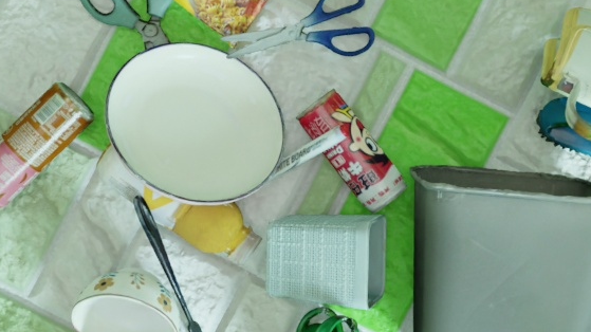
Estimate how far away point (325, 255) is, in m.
0.97
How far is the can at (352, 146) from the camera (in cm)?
104.0
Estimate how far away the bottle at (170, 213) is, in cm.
103.2
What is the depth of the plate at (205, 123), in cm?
101.5
